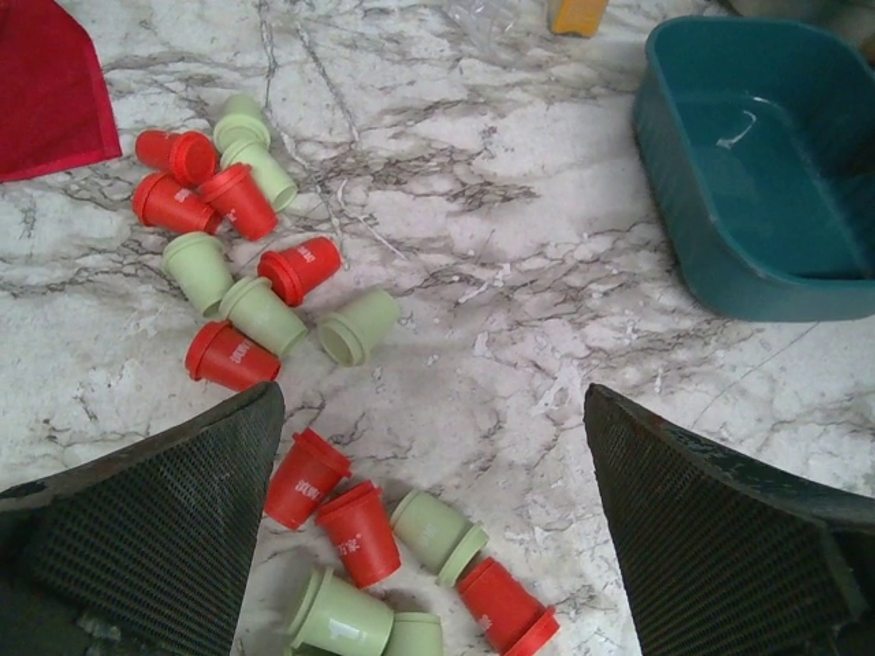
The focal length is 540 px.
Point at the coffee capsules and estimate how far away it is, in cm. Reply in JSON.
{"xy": [298, 268], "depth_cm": 30.7}
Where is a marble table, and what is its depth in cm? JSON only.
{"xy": [547, 315], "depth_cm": 34.8}
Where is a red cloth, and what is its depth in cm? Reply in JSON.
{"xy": [47, 82], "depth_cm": 37.5}
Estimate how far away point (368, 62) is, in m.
0.434
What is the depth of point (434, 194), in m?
0.381
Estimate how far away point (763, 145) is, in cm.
44.0
